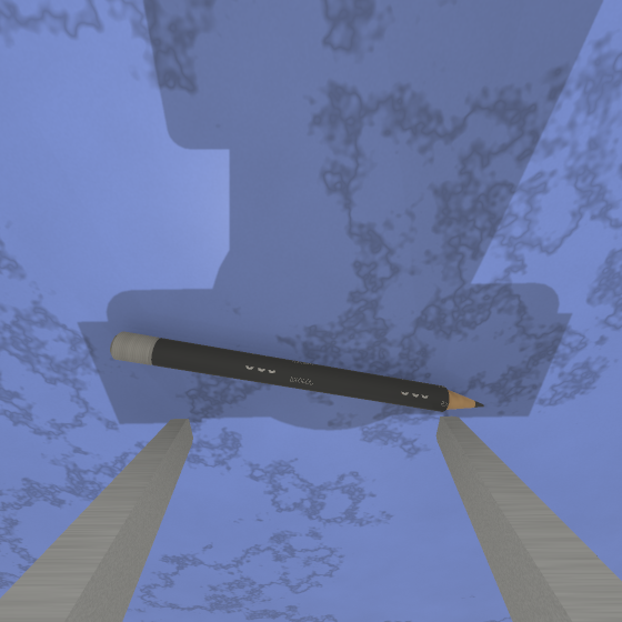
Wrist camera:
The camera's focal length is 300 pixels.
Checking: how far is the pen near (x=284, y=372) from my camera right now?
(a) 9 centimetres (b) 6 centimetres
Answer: a
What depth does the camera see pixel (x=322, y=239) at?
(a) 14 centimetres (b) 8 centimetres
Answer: b
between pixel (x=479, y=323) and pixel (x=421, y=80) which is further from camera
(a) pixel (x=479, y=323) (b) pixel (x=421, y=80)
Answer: a
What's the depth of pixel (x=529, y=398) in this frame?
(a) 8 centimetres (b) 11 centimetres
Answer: b
